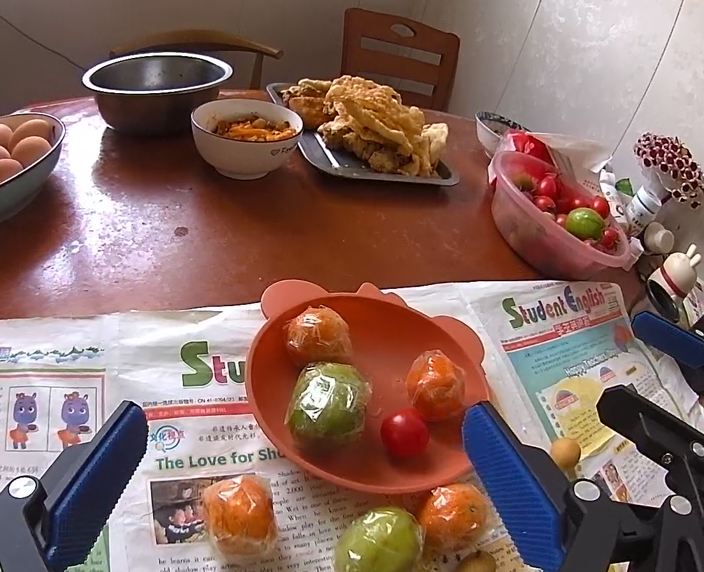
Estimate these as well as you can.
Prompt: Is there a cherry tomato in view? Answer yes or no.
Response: Yes

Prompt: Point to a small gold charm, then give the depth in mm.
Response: No small gold charm in this image

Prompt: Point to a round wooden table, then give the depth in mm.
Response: (176, 238), 300mm

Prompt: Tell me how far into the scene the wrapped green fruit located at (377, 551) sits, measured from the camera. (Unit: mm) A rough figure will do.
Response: 150mm

